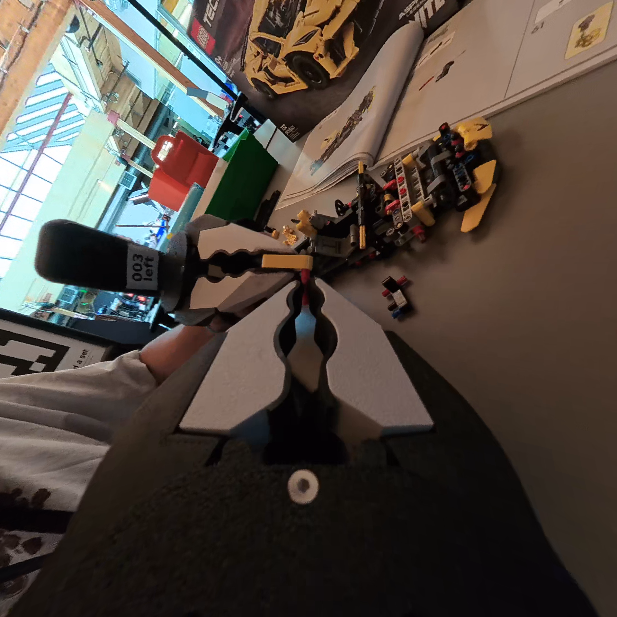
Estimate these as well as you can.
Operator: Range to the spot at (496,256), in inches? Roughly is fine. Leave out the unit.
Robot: 7
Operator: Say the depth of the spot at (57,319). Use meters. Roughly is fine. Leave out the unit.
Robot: 4.81
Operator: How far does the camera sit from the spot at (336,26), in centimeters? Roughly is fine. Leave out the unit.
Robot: 36
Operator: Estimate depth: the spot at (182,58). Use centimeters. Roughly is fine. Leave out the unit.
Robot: 445
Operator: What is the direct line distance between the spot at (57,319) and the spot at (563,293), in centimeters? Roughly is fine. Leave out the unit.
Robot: 671
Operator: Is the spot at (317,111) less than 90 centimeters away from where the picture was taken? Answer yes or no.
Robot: Yes.
